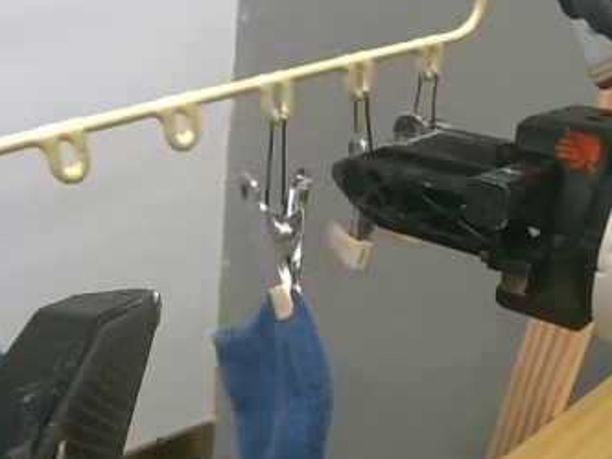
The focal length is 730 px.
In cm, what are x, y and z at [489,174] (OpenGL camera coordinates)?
(4.8, 1.5, -19.3)

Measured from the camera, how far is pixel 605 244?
0.180m

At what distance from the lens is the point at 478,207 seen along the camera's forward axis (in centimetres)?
18.9

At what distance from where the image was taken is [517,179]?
0.610 ft

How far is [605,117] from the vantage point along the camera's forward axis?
0.202 metres

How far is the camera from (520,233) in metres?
0.195

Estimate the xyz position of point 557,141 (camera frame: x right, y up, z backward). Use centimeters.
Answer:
(6.8, 2.4, -19.6)

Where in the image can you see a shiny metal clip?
(282, 216)

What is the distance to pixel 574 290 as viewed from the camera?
193 millimetres

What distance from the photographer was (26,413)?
6.7 cm

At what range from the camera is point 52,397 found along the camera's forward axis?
69 millimetres
